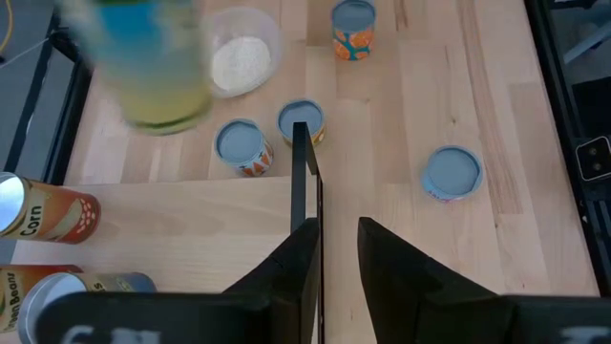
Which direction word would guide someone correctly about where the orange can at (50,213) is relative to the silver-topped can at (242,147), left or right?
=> left
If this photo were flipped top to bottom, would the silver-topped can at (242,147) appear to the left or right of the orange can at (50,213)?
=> right
